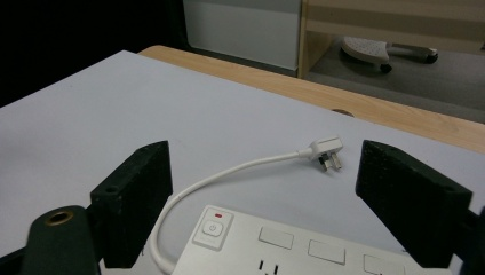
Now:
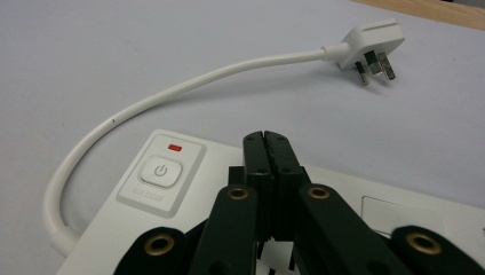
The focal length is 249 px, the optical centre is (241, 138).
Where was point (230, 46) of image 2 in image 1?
[243, 144]
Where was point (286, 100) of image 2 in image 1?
[277, 182]
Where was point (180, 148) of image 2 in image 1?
[221, 215]
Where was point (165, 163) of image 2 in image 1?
[214, 224]
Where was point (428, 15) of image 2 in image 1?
[375, 112]
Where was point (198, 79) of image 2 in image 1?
[226, 171]
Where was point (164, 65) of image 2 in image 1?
[203, 158]
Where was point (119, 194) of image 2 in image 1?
[193, 240]
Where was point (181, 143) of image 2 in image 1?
[221, 213]
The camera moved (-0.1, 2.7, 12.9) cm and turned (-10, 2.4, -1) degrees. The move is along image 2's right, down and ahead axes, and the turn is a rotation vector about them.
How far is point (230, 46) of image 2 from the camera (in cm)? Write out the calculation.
Same point in image 1: (243, 144)
Lens distortion: small
Corrected for the turn = (243, 144) rotated by (10, -2.4, 1) degrees = (233, 100)
Parallax in y = 100 - 46 = 54 px
Pixels from centre = 100 - 138 = -38 px
Depth = (focal length * move down - pixels from centre * move ahead) / parallax = (249 * 2.7 - (-38) * 12.9) / 54 = (672.3 - (-490.2)) / 54 = 1162.5 / 54 = 21.5 cm
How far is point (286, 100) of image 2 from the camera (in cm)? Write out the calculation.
Same point in image 1: (277, 182)
Lens distortion: small
Corrected for the turn = (277, 182) rotated by (10, -2.4, 1) degrees = (266, 138)
Parallax in y = 138 - 100 = 38 px
Pixels from centre = 138 - 138 = 0 px
Depth = (focal length * move down - pixels from centre * move ahead) / parallax = (249 * 2.7 - 0 * 12.9) / 38 = (672.3 - 0) / 38 = 672.3 / 38 = 17.7 cm
